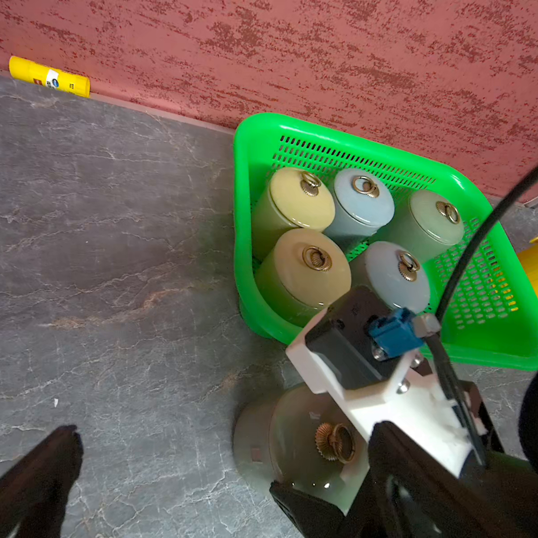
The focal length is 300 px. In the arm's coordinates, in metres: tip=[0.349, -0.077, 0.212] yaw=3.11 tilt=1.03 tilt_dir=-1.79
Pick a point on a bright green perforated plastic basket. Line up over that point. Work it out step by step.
Bright green perforated plastic basket: at (495, 322)
Where the gripper would land: (155, 449)
Error right in the image ~ 0.397 m
Error up in the image ~ 0.130 m
Image right, in the arm's axes = (cos(yaw), sin(yaw)) = (cos(3.11), sin(3.11)) = (-1.000, 0.032)
Image up, in the arm's axes = (-sin(yaw), cos(yaw)) = (-0.032, -1.000)
Move = error right * image right + error up * image up = 0.397 * (-1.000, 0.032) + 0.130 * (-0.032, -1.000) = (-0.401, -0.117) m
New position = tip + move = (0.349, -0.077) + (-0.401, -0.117) = (-0.052, -0.194) m
Distance to move = sqrt((-0.401)**2 + (-0.117)**2) = 0.418 m
Lined up before the move (within 0.02 m)? 0.418 >= 0.02, so no
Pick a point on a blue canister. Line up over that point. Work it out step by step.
Blue canister: at (361, 193)
Where the gripper would land: (155, 449)
Error right in the image ~ 0.193 m
Error up in the image ~ 0.236 m
Image right, in the arm's axes = (cos(yaw), sin(yaw)) = (cos(3.11), sin(3.11)) = (-1.000, 0.032)
Image up, in the arm's axes = (-sin(yaw), cos(yaw)) = (-0.032, -1.000)
Move = error right * image right + error up * image up = 0.193 * (-1.000, 0.032) + 0.236 * (-0.032, -1.000) = (-0.201, -0.230) m
New position = tip + move = (0.349, -0.077) + (-0.201, -0.230) = (0.148, -0.307) m
Distance to move = sqrt((-0.201)**2 + (-0.230)**2) = 0.305 m
Lined up before the move (within 0.02 m)? 0.305 >= 0.02, so no
